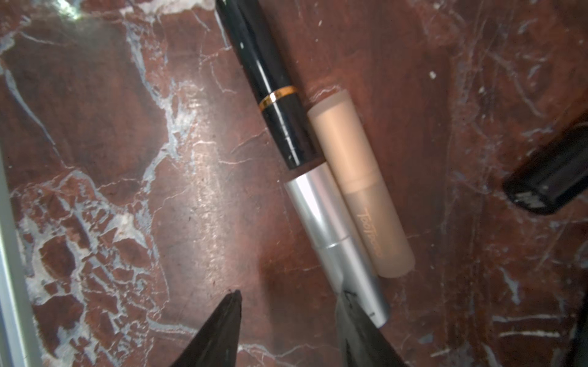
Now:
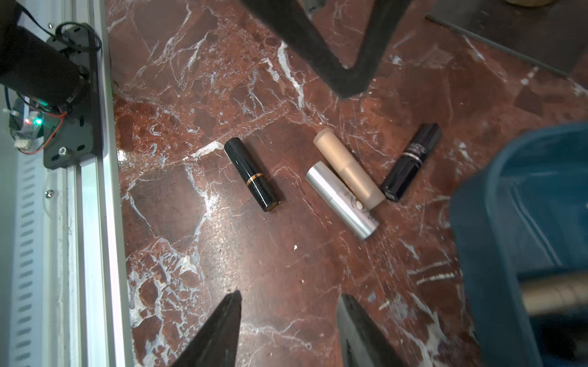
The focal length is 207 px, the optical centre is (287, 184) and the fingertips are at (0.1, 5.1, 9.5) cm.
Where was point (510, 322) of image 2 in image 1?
out of view
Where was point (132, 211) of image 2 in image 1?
[12, 102]
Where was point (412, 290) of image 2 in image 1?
[490, 342]
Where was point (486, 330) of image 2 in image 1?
out of view
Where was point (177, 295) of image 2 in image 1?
[109, 272]
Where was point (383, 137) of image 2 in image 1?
[551, 75]
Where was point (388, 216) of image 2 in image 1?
[497, 229]
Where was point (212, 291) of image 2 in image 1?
[171, 280]
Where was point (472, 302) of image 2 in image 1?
out of view
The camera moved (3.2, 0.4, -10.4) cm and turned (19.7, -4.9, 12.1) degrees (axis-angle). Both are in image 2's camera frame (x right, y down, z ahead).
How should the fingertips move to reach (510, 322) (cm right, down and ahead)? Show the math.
Match in image 1: out of view, so can't triangulate
Depth by eye ≈ 11.9 cm
Right of the camera ≈ 12.9 cm
Down from the camera ≈ 7.4 cm
From the fingertips = (right, down, depth) - fingertips = (12.9, 7.4, 11.9) - (0.1, 5.1, 9.5) = (12.8, 2.3, 2.4) cm
Would closing now pinch that exact spot? no
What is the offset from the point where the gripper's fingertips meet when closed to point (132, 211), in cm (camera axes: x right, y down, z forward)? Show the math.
Match in image 1: (12, 102)
Lens distortion: small
Corrected for the turn = (12, 102) rotated by (-19.7, 4.9, -12.1) degrees = (59, 230)
Disparity in x = 59 - 132 = -73 px
Pixels from centre = 59 - 287 = -228 px
Depth = (focal length · move right - pixels from centre · move ahead) / disparity = (207 · 3.2 - (-228) · (-10.4)) / (-73) = (662.4 - 2371.2) / (-73) = -1708.8 / (-73) = 23.4 cm
Right of the camera ≈ -17.5 cm
Down from the camera ≈ 2.8 cm
From the fingertips = (right, down, depth) - fingertips = (-17.5, 2.8, 23.4) - (0.1, 5.1, 9.5) = (-17.6, -2.3, 13.9) cm
Would closing now pinch that exact spot? no
